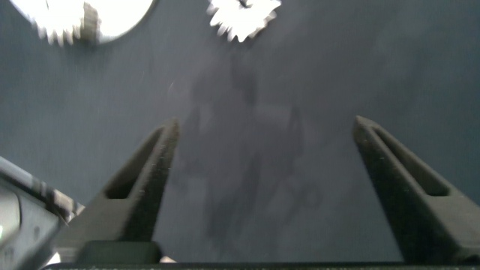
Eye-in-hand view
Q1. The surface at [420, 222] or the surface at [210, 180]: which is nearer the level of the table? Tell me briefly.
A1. The surface at [210, 180] is lower.

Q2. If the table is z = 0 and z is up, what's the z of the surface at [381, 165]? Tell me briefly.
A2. Its height is 14.6 centimeters.

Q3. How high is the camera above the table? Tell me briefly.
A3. The camera is at 23.8 centimeters.

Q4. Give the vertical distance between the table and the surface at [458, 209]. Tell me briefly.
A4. Its height is 17.5 centimeters.

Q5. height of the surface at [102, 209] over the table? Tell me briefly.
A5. Its height is 17.1 centimeters.

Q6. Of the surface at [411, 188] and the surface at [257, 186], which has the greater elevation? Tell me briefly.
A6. It's the surface at [411, 188].

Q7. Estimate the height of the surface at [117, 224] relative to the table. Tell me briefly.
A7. Its height is 17.6 centimeters.

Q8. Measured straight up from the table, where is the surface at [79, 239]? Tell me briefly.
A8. It's 18.1 centimeters up.

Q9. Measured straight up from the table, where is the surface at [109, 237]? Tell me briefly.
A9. Its height is 18.0 centimeters.

